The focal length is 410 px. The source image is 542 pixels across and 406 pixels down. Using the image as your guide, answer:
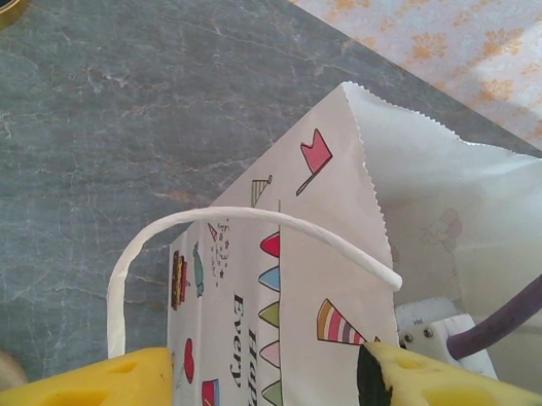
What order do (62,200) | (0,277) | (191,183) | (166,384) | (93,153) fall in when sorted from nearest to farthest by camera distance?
(166,384), (0,277), (62,200), (93,153), (191,183)

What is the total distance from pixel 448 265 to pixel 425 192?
1.43 inches

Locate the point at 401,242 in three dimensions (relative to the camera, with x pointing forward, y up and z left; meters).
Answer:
(0.211, -0.020, -0.068)

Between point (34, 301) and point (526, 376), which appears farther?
point (34, 301)

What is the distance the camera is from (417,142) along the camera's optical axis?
0.173 m

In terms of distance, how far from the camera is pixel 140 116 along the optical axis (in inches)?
15.29

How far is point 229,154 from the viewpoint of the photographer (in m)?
0.424

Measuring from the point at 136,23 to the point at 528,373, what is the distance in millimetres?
434

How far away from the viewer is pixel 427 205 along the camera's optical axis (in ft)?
0.649

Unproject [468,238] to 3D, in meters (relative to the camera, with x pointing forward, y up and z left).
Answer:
(0.186, -0.016, -0.090)

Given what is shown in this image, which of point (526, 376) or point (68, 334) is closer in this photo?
point (526, 376)

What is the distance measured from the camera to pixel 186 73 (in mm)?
428

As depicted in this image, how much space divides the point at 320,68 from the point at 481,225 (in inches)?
15.39

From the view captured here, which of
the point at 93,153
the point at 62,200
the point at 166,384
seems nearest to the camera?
the point at 166,384

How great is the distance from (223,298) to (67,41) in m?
0.310

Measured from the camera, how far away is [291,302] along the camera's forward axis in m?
0.150

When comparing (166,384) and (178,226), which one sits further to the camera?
(178,226)

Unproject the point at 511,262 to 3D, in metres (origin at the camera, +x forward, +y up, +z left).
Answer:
(0.173, -0.025, -0.102)

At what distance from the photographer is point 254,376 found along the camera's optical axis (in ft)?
0.544

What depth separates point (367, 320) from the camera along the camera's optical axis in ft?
0.381

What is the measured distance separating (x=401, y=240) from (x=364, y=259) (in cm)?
10.3

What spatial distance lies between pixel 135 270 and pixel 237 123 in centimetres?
19.1

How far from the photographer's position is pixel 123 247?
1.137 feet
